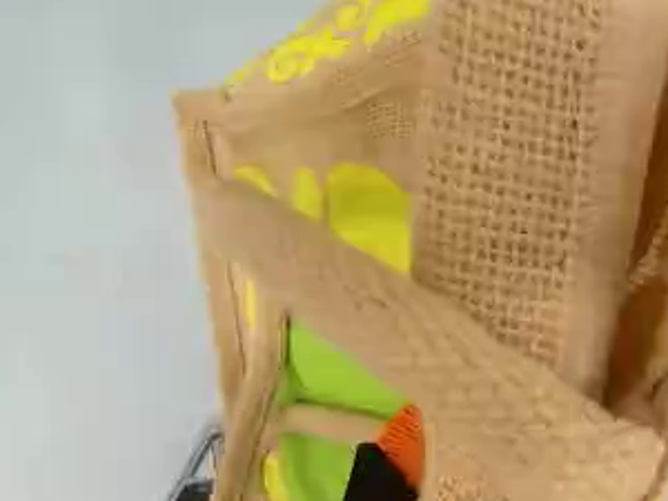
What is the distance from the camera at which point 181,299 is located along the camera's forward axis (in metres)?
1.24

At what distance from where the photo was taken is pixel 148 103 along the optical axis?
46.97 inches

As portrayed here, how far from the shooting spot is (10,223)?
1.23 m

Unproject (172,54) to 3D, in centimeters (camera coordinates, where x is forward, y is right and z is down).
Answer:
(118.2, -29.8, -36.8)

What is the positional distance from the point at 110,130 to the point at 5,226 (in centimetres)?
28.7

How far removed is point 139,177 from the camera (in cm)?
120.9

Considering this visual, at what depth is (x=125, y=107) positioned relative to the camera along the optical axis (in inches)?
47.05

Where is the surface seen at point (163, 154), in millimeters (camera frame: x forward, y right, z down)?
(1200, -329, -182)

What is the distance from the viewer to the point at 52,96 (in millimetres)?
1196

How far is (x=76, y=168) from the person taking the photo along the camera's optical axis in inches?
47.65

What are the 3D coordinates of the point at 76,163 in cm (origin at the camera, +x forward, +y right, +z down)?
(120.9, -49.3, -16.0)

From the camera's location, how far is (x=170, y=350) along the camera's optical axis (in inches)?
49.19

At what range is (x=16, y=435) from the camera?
127.7cm
